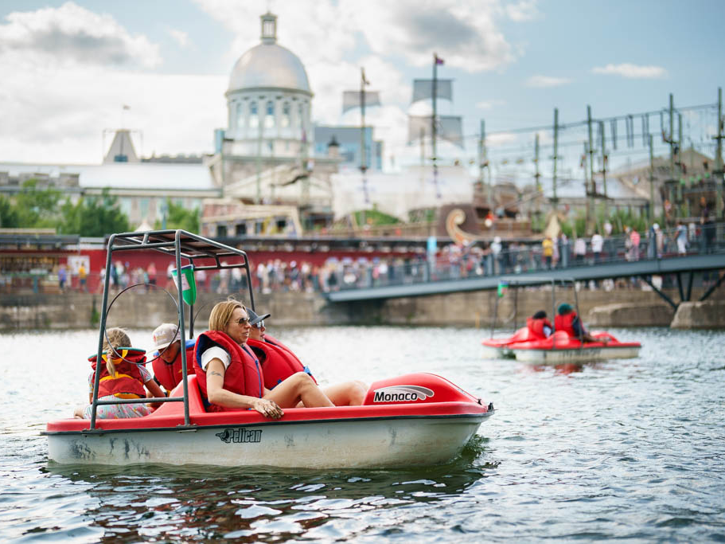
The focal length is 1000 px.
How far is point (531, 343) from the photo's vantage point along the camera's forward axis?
25237mm

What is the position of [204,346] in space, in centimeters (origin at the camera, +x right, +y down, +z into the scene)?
(-152, 71, 966)

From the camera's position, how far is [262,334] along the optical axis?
10567 mm

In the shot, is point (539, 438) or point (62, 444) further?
point (539, 438)

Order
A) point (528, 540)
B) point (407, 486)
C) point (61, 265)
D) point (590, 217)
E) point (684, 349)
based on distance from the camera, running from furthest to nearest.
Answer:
point (590, 217)
point (61, 265)
point (684, 349)
point (407, 486)
point (528, 540)

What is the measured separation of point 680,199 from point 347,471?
72309 mm

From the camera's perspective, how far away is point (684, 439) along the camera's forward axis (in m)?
12.1

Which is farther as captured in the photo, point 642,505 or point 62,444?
point 62,444

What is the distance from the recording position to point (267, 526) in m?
8.12

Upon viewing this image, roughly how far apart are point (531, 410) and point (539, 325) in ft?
35.4

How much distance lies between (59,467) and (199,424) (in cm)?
180

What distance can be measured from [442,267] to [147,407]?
37.5 metres

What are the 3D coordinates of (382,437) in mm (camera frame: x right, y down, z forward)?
(196, 1629, 9819)

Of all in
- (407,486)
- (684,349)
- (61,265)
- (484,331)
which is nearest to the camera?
(407,486)

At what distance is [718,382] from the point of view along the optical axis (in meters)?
19.1

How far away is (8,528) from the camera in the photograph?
8.38m

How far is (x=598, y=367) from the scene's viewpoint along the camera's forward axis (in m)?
23.0

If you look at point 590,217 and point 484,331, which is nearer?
point 484,331

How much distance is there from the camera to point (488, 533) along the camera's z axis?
7861 millimetres

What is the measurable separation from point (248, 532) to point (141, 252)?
190ft

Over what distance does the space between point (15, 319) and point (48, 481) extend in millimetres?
40476

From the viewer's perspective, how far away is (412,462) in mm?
10019

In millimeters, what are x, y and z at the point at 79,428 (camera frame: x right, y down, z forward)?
(-2918, 1615, 10313)
